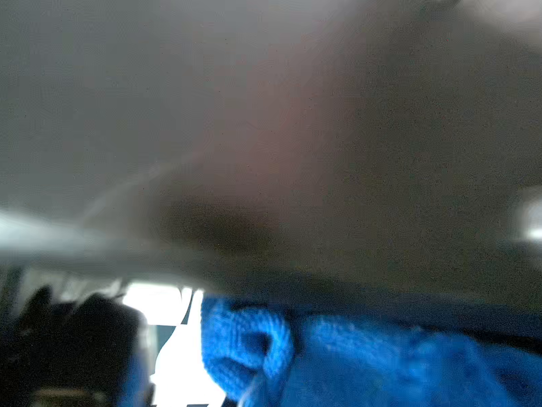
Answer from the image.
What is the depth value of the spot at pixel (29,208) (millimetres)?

74 mm

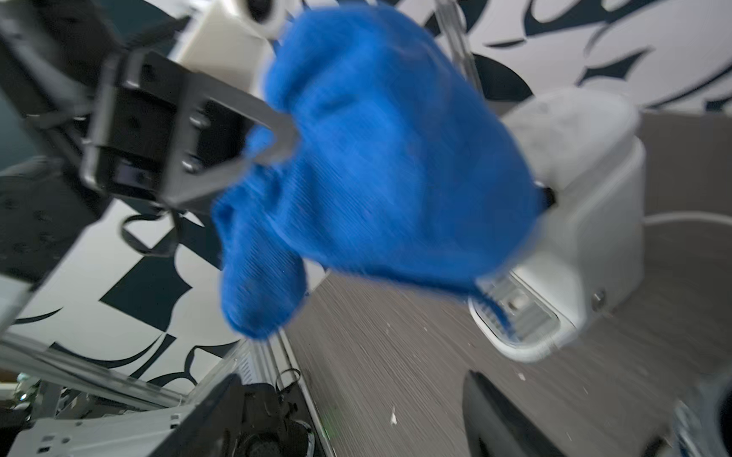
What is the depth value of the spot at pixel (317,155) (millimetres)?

109 mm

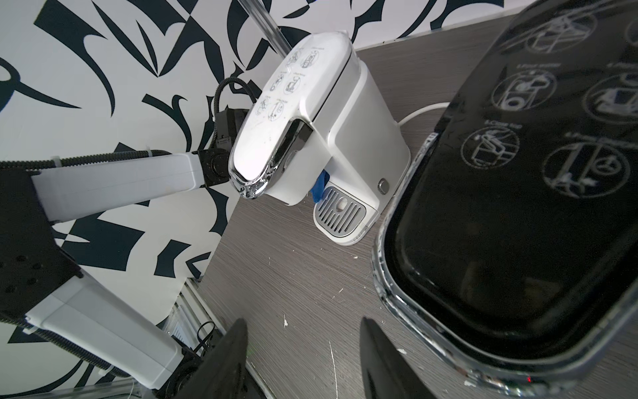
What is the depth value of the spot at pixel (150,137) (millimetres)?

539 mm

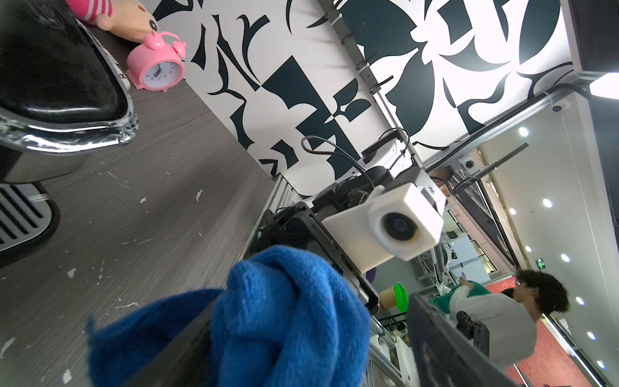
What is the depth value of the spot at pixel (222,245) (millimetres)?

481 mm

